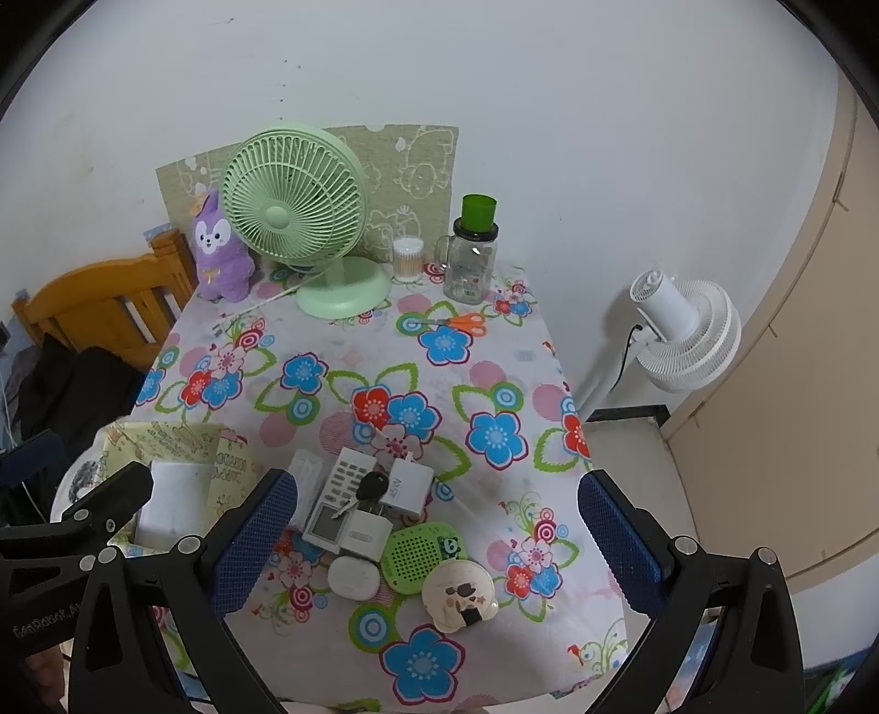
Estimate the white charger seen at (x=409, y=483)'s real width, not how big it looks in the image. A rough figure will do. 5 centimetres.
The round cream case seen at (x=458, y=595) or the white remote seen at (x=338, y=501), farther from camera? The white remote.
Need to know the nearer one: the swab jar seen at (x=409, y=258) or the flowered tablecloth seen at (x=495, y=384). The flowered tablecloth.
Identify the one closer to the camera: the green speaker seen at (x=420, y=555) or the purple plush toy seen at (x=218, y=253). The green speaker.
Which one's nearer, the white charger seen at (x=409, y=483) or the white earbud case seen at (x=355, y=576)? The white earbud case.
